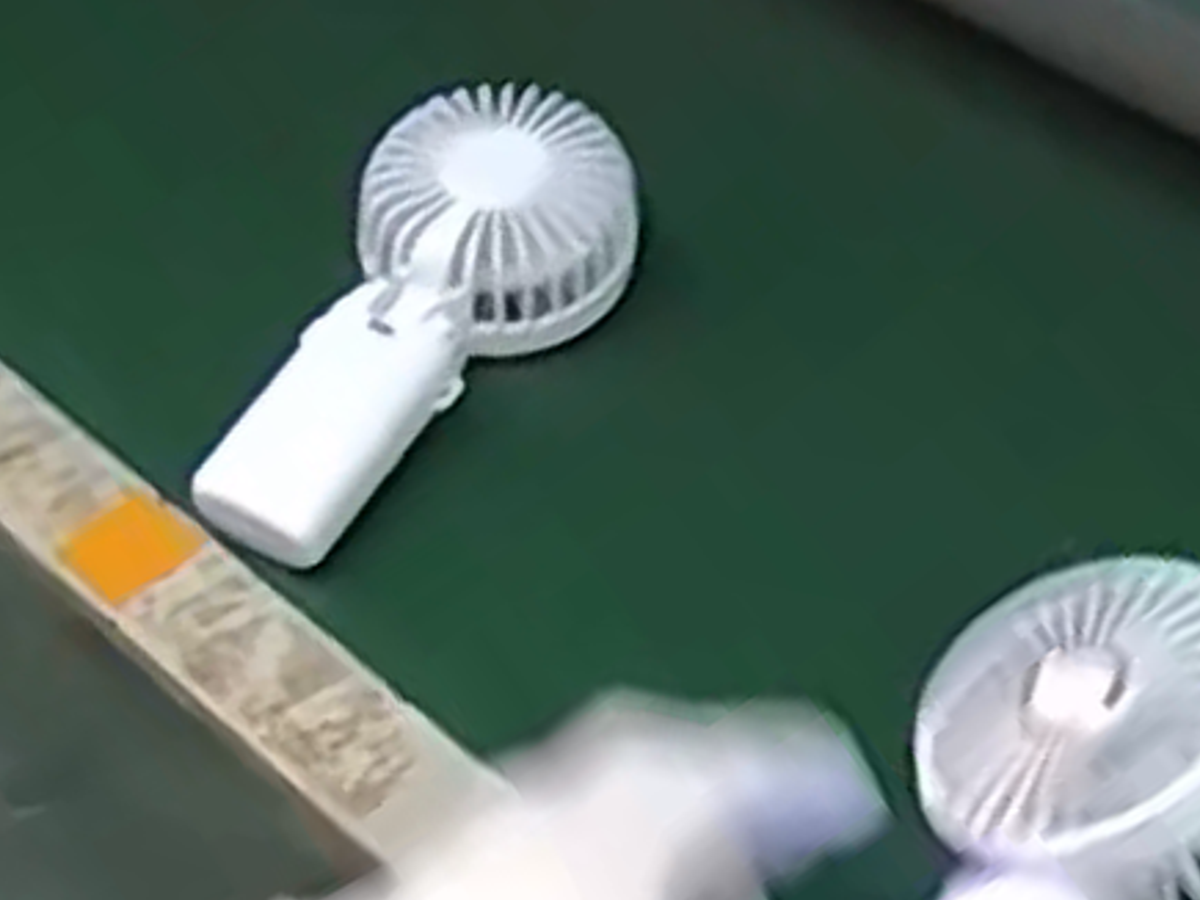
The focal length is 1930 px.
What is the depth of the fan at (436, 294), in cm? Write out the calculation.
Endpoints: (566, 93), (301, 571)
True size ≈ 17.4 cm
Size in pixels = √((566 - 301)² + (571 - 93)²) = 547 px
Distance = focal length · true size / size in pixels = 1930 · 17.4 / 547 = 61.4 cm
